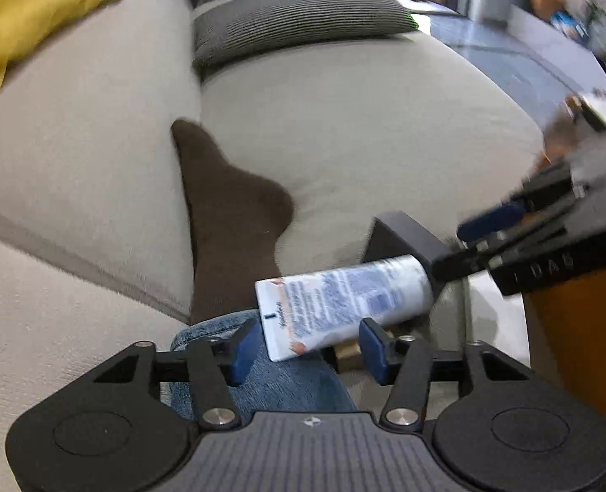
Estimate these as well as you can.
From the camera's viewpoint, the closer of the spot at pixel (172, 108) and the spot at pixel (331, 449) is the spot at pixel (331, 449).
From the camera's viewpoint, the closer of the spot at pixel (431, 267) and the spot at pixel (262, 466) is the spot at pixel (262, 466).
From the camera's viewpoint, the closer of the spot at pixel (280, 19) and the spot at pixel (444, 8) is the spot at pixel (280, 19).
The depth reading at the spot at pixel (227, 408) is 63 millimeters.
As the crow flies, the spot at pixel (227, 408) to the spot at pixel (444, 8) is 3455 millimeters.
